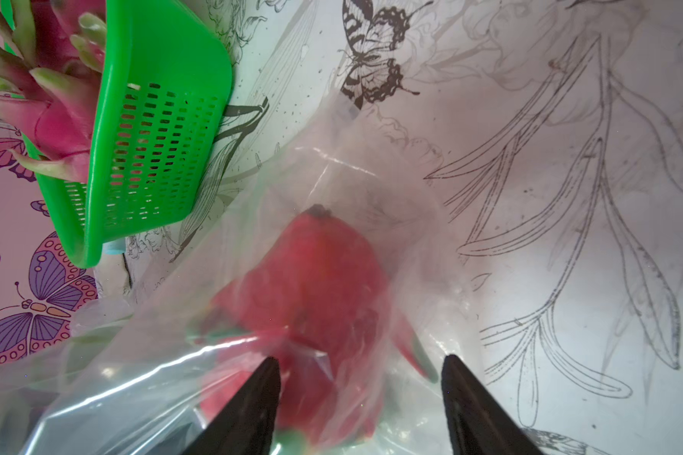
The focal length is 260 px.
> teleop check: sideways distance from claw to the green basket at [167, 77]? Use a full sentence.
The lateral shift required before the jaws line up with the green basket is 14.4 cm left.
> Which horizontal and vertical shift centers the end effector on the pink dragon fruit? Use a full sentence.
The sideways and vertical offset from the gripper's axis to the pink dragon fruit is 30.9 cm left and 12.8 cm up.
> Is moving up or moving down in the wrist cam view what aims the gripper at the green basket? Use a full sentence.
For the jaws to point directly at the green basket, the camera frame direction is up.
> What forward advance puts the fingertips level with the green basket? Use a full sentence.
For the fingertips to be even with the green basket, the arm must advance 15.0 cm.
